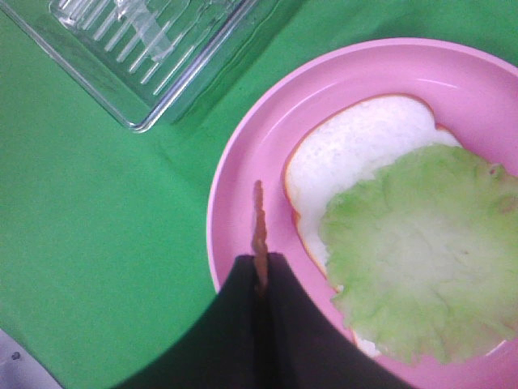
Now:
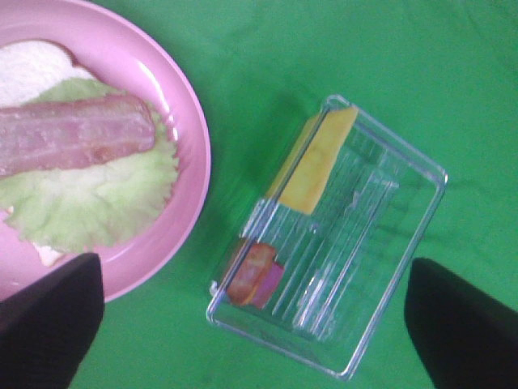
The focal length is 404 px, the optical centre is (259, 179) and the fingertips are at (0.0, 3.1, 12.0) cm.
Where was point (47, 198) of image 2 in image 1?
[380, 285]
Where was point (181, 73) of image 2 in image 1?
out of view
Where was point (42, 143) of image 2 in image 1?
[387, 221]
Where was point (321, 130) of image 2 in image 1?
out of view
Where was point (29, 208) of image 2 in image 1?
[359, 292]
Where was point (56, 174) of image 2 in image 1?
[395, 258]
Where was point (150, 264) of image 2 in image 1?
out of view
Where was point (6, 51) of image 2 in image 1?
[365, 107]
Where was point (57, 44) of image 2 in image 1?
[419, 99]
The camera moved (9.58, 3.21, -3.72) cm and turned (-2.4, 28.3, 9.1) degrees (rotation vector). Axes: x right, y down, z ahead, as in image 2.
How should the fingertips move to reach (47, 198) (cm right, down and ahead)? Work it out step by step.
In image 1: (380, 285)
Lens distortion: small
Corrected for the turn = (380, 285) rotated by (2.4, -28.3, -9.1) degrees = (190, 260)
Disparity in x = 190 - 47 = 143 px
Pixels from centre = 190 - 259 = -69 px
Depth = (focal length * move right - pixels from centre * move ahead) / disparity = (404 * 9.58 - (-69) * (-3.72)) / 143 = (3870.32 - 256.68) / 143 = 3613.64 / 143 = 25.3 cm
Right of the camera = (x - centre x) * depth / focal length = (47 - 259) * 25.3 / 404 = -13.3 cm
Down from the camera = (y - centre y) * depth / focal length = (198 - 179) * 25.3 / 404 = 1.2 cm
From the fingertips = (right, down, depth) - fingertips = (-13.3, 1.2, 25.3) - (0.0, 3.1, 12.0) = (-13.3, -1.9, 13.3) cm
If I closed now, would that point be between the fingertips? no
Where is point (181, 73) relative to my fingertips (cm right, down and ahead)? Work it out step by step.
In image 1: out of view, so can't triangulate
Depth by eye: about 27.6 cm
Right of the camera = (x - centre x) * depth / focal length = (181 - 259) * 27.6 / 404 = -5.3 cm
Down from the camera = (y - centre y) * depth / focal length = (73 - 179) * 27.6 / 404 = -7.2 cm
From the fingertips = (right, down, depth) - fingertips = (-5.3, -7.2, 27.6) - (0.0, 3.1, 12.0) = (-5.3, -10.3, 15.6) cm
If I closed now, would that point be between the fingertips? no
